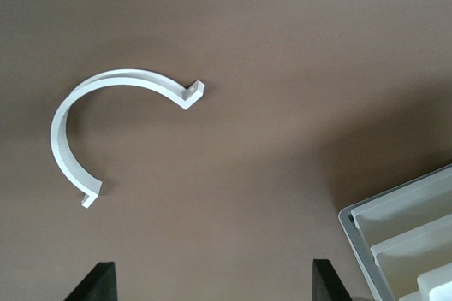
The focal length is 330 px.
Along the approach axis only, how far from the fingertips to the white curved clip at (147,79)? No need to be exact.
0.16 meters
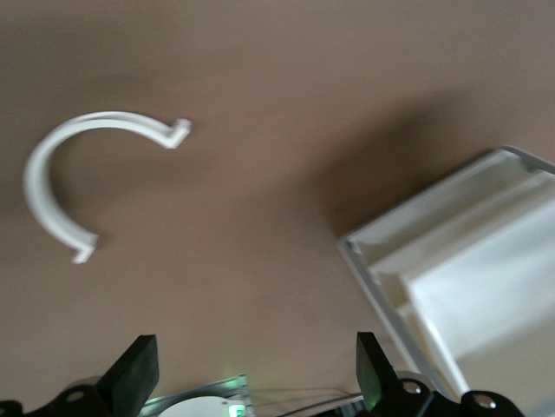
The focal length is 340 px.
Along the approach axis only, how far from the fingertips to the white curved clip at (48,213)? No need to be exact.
0.18 meters
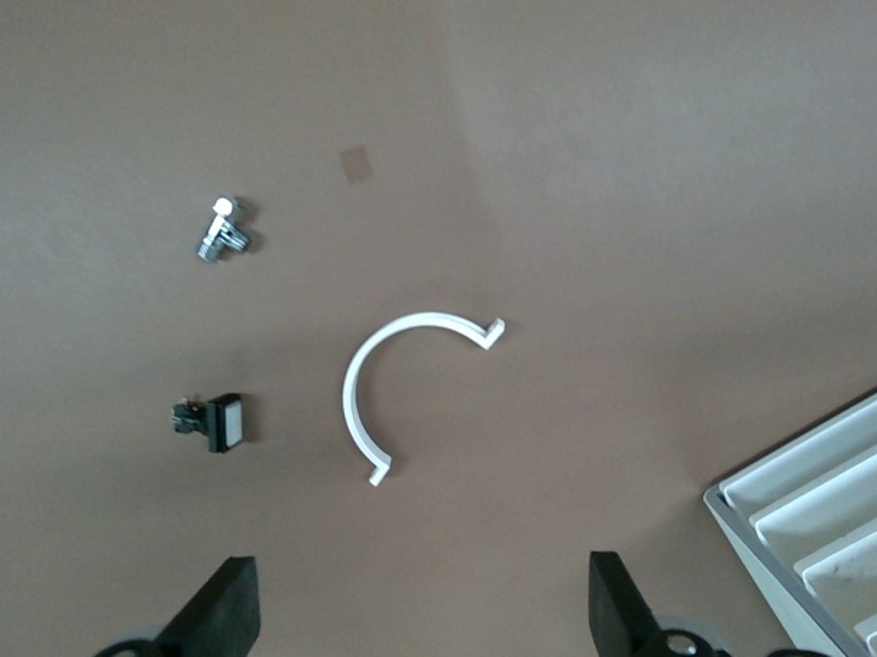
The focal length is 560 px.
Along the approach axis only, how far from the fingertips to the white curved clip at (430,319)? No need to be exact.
0.35 meters
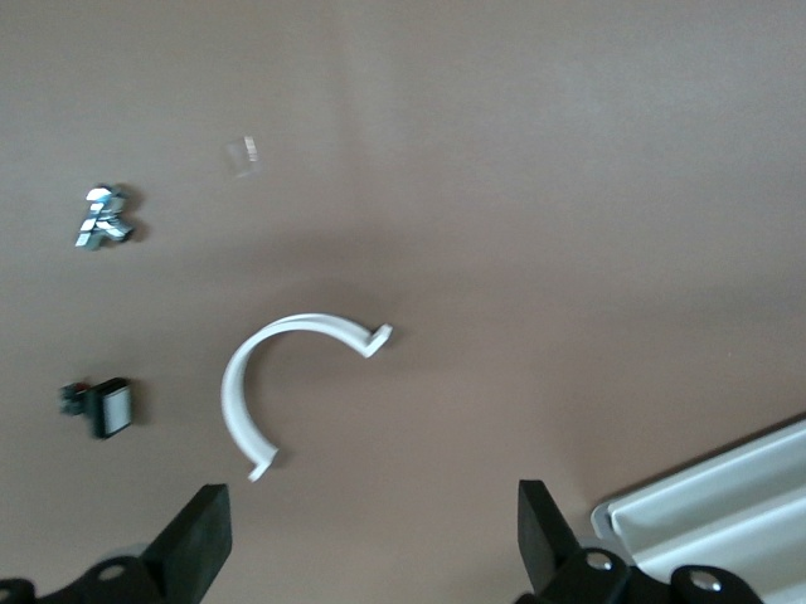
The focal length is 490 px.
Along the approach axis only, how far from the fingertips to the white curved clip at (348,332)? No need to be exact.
0.26 meters
